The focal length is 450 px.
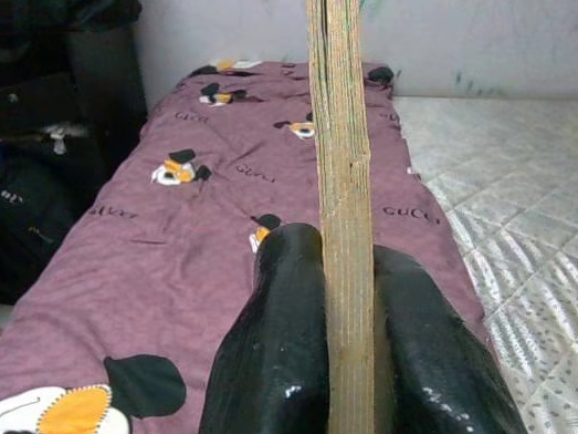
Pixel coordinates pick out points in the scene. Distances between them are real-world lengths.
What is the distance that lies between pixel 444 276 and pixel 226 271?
31.1 cm

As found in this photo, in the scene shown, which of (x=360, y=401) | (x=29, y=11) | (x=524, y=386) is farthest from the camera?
(x=29, y=11)

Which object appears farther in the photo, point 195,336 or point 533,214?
point 533,214

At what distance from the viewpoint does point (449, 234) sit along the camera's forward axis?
727mm

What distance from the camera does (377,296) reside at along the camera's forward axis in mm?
72

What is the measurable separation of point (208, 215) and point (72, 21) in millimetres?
547

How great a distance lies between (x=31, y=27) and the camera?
97.1 cm

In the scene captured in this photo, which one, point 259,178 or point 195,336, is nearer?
point 195,336

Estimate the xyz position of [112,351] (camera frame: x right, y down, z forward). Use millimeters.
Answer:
(-208, 159, 537)

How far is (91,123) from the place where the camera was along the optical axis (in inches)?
44.04

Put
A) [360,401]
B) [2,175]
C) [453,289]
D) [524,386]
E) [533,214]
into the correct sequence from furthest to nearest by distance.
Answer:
[2,175], [533,214], [453,289], [524,386], [360,401]

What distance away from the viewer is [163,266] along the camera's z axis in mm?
667

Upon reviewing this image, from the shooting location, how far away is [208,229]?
744 millimetres

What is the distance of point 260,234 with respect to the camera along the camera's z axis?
0.728 m

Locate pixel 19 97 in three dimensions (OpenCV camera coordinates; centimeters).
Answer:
(-62.0, -27.3, 107.0)

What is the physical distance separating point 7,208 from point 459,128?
3.691 ft

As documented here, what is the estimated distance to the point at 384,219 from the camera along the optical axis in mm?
750

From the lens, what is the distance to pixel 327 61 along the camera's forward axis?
0.085 meters

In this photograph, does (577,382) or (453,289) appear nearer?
(577,382)

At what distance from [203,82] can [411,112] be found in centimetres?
58.7

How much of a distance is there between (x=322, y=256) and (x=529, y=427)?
1.621 ft

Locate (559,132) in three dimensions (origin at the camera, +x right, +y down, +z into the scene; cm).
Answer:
(70.0, -21.9, 113.9)
